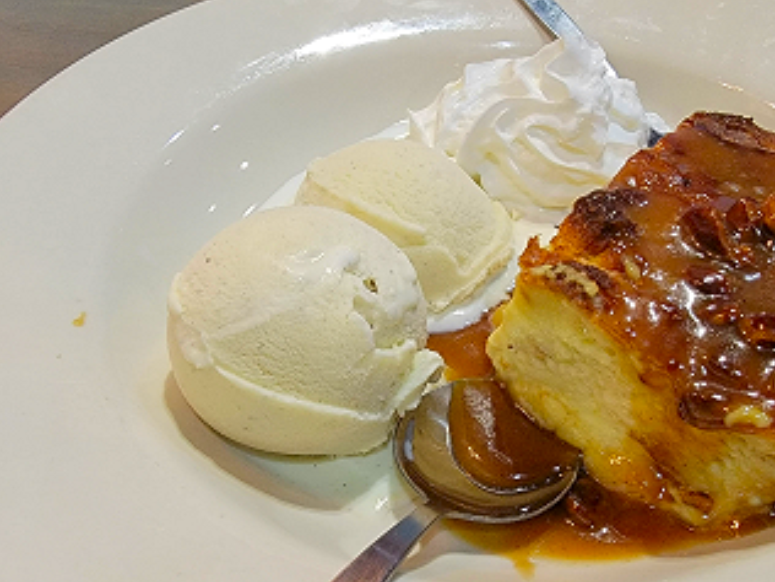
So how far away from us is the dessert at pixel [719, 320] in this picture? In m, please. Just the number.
0.279

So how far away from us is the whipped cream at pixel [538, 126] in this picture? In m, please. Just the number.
0.368

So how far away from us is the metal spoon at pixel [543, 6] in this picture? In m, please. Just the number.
0.394

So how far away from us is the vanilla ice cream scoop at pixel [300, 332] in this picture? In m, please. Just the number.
0.290

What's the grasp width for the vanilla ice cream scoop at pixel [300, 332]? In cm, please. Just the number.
6.2

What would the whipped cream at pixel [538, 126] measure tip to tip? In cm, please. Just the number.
7.1

